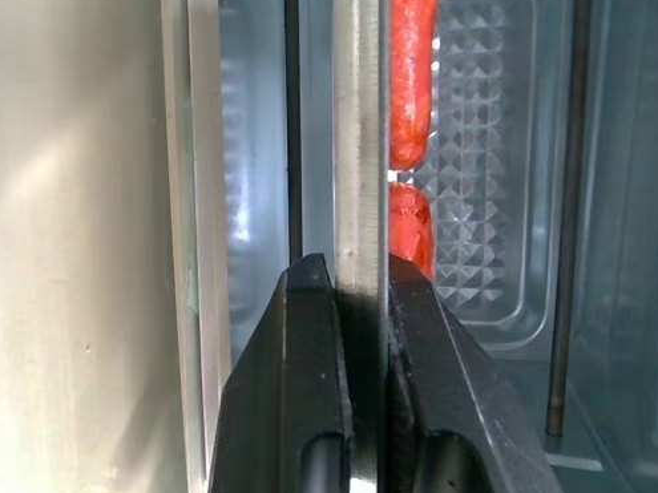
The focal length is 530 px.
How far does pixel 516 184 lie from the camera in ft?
0.963

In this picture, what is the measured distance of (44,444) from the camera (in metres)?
0.169

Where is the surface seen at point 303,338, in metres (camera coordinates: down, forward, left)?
(0.011, 0.066, 0.003)

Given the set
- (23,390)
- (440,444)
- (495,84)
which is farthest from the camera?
(495,84)

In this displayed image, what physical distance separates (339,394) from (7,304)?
0.135 meters

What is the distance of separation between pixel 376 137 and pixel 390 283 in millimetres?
22

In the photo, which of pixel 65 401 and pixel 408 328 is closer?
pixel 408 328

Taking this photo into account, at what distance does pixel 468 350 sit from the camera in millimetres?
69

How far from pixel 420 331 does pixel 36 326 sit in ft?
0.465

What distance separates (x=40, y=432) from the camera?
16.7cm

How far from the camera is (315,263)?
0.083 m

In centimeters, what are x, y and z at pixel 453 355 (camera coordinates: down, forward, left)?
(1.3, 6.7, -1.5)

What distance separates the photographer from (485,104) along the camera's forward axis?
0.290 meters

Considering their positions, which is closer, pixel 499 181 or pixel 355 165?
pixel 355 165

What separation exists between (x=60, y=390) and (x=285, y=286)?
135 millimetres

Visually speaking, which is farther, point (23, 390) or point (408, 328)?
point (23, 390)

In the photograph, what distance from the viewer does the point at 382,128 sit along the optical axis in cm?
6.9

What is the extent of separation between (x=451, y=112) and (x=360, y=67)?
24.1cm

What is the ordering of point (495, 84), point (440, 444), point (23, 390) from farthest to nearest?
point (495, 84), point (23, 390), point (440, 444)

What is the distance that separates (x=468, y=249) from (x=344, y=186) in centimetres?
24.7

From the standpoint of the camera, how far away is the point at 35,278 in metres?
0.160

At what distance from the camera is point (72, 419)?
0.588 feet

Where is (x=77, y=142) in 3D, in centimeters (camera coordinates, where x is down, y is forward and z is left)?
(-3.5, 17.0, 8.5)
